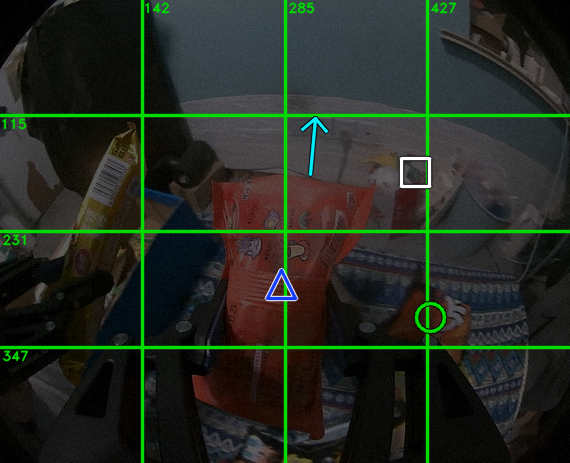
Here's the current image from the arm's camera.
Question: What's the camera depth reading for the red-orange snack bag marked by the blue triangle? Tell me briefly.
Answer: It's about 9.3 centimeters away.

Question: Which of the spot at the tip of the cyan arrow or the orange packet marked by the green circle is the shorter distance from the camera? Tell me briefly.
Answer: The nearer one is the orange packet marked by the green circle.

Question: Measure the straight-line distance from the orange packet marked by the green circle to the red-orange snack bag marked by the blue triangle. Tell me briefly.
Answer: Estimated: 20.4 centimeters.

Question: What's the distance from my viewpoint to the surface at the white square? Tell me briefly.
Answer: Estimated at 60.9 centimeters.

